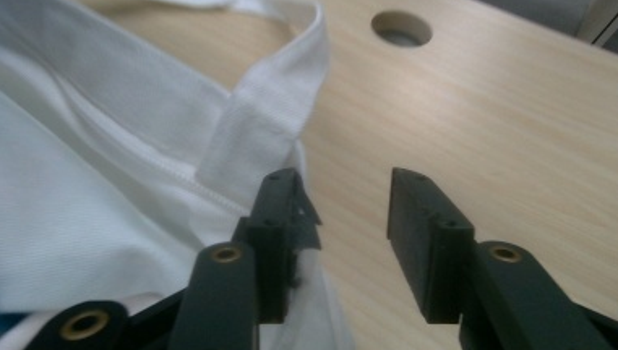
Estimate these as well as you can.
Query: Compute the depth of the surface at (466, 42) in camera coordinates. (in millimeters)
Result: 274 mm
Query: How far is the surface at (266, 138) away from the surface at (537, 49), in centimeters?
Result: 24.6 cm
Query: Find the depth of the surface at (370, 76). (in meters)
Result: 0.241 m
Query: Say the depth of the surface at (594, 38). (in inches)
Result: 52.8 in
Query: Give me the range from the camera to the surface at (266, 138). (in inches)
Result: 6.7 in
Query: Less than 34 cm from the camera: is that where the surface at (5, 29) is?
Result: yes
